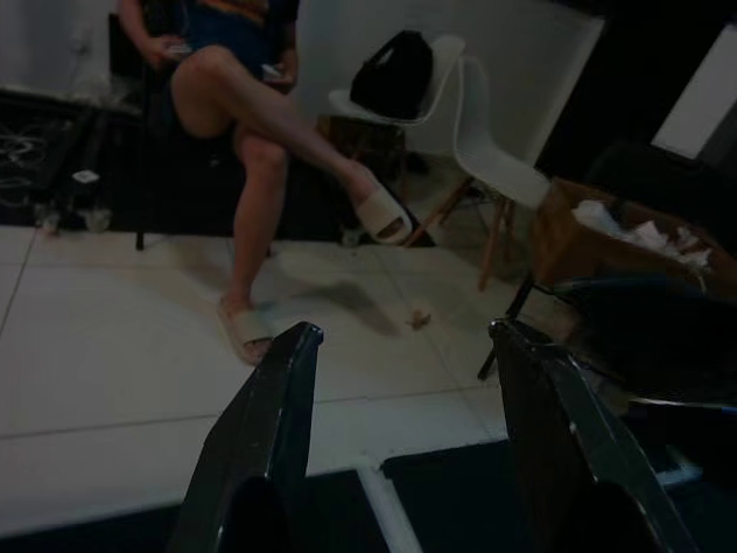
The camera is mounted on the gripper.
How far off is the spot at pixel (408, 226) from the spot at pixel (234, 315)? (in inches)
about 19.2 inches
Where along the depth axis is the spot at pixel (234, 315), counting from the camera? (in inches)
about 47.0 inches
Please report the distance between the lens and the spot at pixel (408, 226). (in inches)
about 46.4 inches
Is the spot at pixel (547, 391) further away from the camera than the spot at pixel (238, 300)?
no
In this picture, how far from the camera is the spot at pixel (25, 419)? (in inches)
about 35.1 inches
